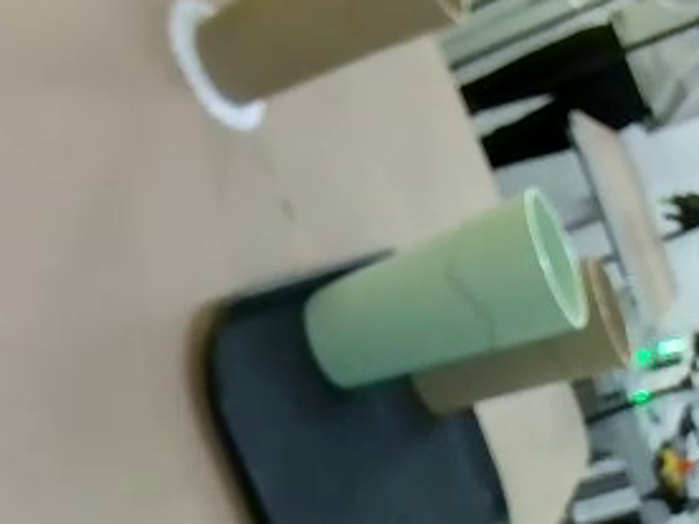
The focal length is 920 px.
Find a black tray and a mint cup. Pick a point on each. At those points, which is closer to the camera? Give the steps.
Black tray: at (371, 492), depth: about 58.3 cm
Mint cup: at (495, 287), depth: about 51.4 cm
Comparison: 51.4 < 58.3
Closer to the camera: mint cup
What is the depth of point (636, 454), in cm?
235.5
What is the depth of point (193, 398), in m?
0.452
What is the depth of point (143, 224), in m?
0.457
